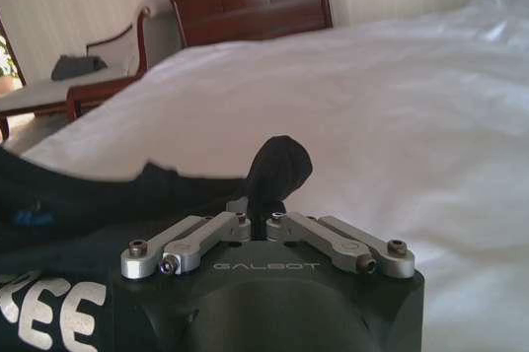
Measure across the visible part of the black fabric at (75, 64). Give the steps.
Real size ≈ 44.4 cm
Endpoints: (53, 69), (102, 59)
Size in pixels = √((102 − 53)² + (69 − 59)²) = 50 px
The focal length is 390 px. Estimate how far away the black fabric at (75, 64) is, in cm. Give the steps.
Distance from the camera = focal length × real size / size in pixels = 390 × 44.4 / 50 = 346.3 cm
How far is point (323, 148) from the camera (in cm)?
47.1
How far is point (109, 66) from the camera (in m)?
3.62
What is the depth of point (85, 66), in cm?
350.1
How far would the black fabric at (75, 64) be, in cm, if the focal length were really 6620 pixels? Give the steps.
Distance from the camera = focal length × real size / size in pixels = 6620 × 44.4 / 50 = 5878.6 cm
